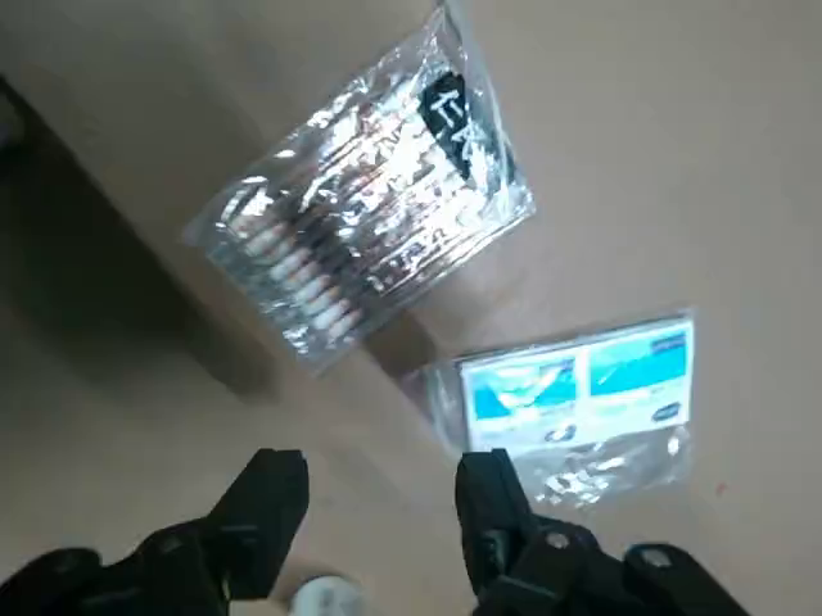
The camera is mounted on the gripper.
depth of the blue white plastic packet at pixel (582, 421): 222 mm
